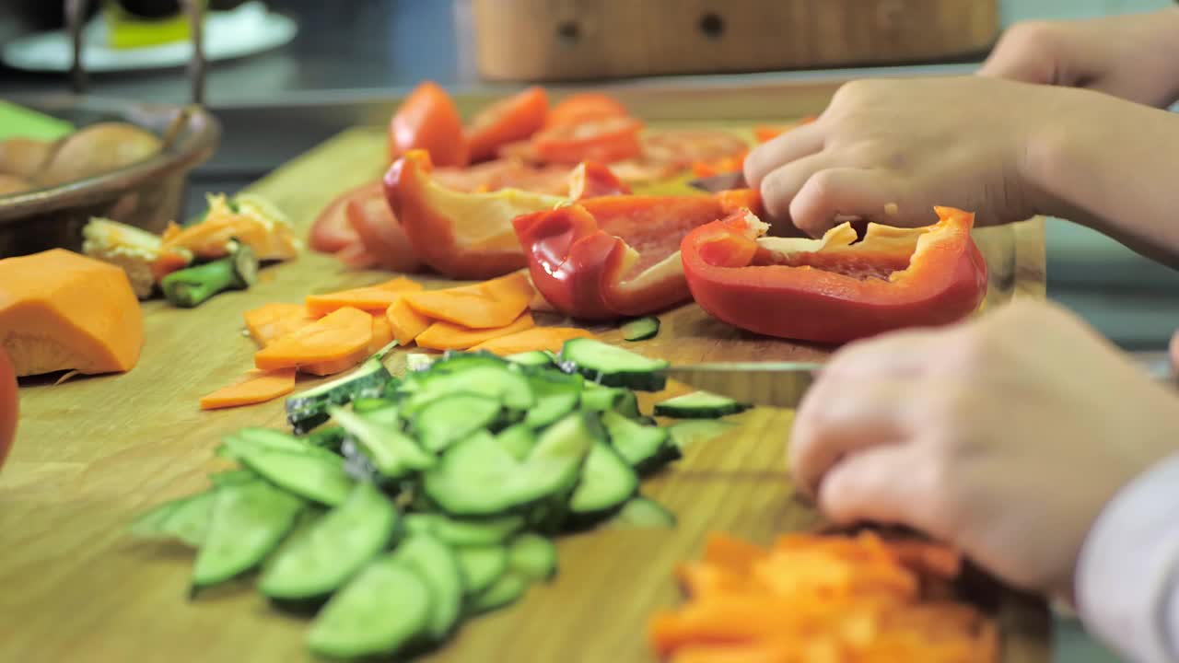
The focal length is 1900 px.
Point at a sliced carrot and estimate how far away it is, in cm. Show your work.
Position in the image: (533, 340)
Edges: (471, 349), (592, 332)
Span in pixels = sqrt((592 - 471)^2 + (349 - 332)^2) = 122 px
Actual span: about 4.1 cm
Distance from the camera = focal length * actual span / span in pixels = 1900 * 4.1 / 122 = 63.9 cm
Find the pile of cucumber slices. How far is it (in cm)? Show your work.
Position in the image: (432, 490)
Edges: (134, 532), (743, 405)
Span in pixels = sqrt((743 - 134)^2 + (532 - 405)^2) = 622 px
Actual span: about 17.0 cm
Distance from the camera = focal length * actual span / span in pixels = 1900 * 17.0 / 622 = 51.9 cm
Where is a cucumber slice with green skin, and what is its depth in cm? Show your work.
Position in the image: (507, 475)
Edges: (427, 494), (599, 437)
Span in pixels = sqrt((599 - 427)^2 + (494 - 437)^2) = 181 px
Actual span: about 4.9 cm
Distance from the camera = focal length * actual span / span in pixels = 1900 * 4.9 / 181 = 51.4 cm
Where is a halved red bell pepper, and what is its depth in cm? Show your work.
Position in the image: (836, 277)
Edges: (687, 277), (985, 275)
Span in pixels = sqrt((985 - 687)^2 + (277 - 275)^2) = 298 px
Actual span: about 9.8 cm
Distance from the camera = focal length * actual span / span in pixels = 1900 * 9.8 / 298 = 62.5 cm
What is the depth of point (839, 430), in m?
0.49
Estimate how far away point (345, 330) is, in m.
0.65
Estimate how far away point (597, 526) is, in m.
0.52
